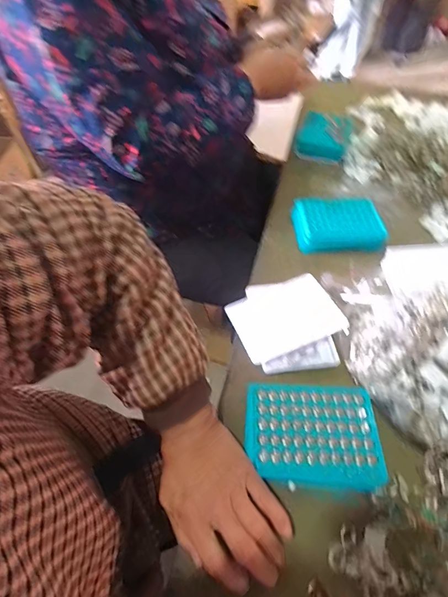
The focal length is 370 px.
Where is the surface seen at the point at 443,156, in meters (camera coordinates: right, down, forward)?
(0.422, -0.273, 0.712)

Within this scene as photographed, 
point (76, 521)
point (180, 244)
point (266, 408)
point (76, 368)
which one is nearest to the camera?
point (76, 521)

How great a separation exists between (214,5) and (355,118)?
37.1 cm

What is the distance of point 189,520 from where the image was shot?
31.9 cm

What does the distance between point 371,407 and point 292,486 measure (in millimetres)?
118

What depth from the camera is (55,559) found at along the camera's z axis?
0.739 ft

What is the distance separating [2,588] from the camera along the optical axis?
17.2 centimetres

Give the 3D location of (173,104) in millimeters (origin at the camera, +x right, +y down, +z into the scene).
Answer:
(-73, -282, 539)

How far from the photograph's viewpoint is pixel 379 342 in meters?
0.43

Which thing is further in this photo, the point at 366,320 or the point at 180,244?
the point at 180,244

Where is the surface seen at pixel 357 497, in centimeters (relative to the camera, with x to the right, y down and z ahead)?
(13.1, 19.5, 36.3)

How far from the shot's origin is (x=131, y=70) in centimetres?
50.4

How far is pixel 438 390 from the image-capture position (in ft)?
1.23

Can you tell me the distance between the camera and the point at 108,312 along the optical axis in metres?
0.30

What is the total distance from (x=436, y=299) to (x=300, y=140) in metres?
0.48

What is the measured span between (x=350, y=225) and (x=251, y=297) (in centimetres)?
21.6

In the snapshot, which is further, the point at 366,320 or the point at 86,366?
the point at 86,366

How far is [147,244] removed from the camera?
313mm

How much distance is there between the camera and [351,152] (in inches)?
29.58

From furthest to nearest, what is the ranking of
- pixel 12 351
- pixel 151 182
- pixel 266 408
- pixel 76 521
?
pixel 151 182 → pixel 266 408 → pixel 76 521 → pixel 12 351

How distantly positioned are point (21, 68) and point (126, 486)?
0.59 m

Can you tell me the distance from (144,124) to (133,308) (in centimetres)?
34.2

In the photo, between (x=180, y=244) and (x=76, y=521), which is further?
(x=180, y=244)
